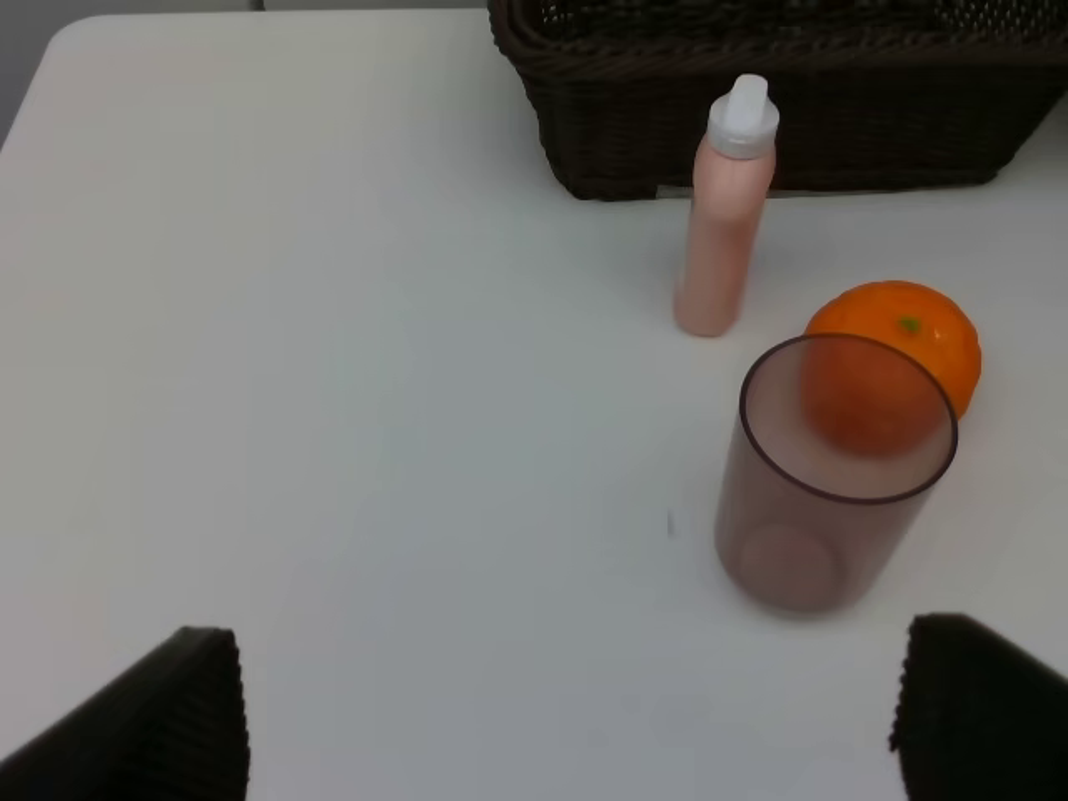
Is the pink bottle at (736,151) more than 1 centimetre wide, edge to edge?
yep

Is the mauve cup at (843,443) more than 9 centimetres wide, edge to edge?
nope

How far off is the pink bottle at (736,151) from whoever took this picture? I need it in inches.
16.2 inches, roughly.

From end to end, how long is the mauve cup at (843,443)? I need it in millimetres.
It's about 105 millimetres long.

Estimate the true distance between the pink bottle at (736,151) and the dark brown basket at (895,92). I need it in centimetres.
The distance is about 11.6 centimetres.

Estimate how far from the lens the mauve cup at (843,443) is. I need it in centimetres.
37.9 centimetres from the camera.

